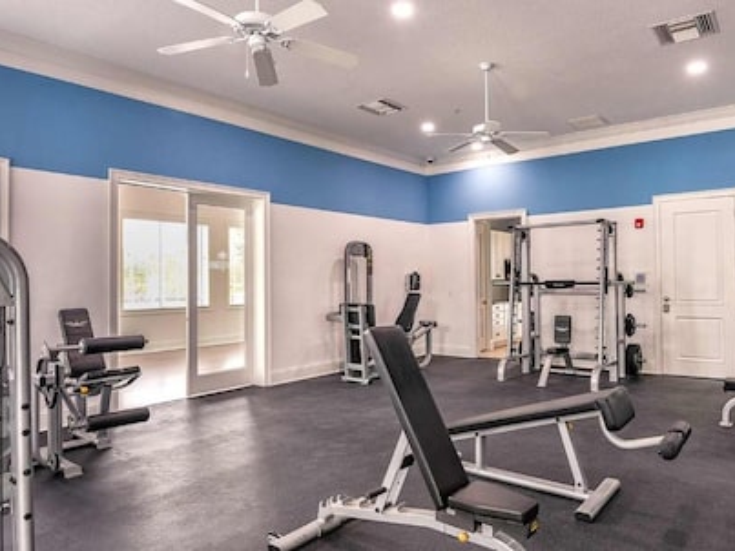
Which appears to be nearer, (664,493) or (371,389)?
(664,493)

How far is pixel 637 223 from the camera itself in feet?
22.0

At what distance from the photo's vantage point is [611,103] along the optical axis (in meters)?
5.91

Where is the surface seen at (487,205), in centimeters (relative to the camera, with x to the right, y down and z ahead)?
(178, -103, 809)

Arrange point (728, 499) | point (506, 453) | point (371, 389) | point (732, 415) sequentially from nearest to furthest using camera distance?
point (728, 499)
point (506, 453)
point (732, 415)
point (371, 389)

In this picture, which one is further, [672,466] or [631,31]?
[631,31]

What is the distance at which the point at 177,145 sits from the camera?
5618 millimetres

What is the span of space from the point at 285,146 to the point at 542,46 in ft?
10.7

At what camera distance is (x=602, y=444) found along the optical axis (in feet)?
12.6

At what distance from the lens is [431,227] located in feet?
28.8

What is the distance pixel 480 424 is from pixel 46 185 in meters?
3.98

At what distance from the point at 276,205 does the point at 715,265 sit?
16.8 ft

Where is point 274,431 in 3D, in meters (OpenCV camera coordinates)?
(-0.72, 1.23, 4.47)

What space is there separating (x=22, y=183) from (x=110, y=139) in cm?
84

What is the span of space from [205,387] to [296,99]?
10.4 feet

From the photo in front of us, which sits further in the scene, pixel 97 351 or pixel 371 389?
pixel 371 389

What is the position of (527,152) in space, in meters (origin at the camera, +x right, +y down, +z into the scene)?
(2.26, -1.72, 7.67)

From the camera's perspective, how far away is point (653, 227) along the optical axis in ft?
21.7

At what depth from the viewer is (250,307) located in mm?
6390

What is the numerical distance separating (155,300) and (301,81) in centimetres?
469

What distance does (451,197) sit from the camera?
8.54m

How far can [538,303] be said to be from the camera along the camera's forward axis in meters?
7.04

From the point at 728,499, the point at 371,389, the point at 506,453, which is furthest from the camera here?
the point at 371,389
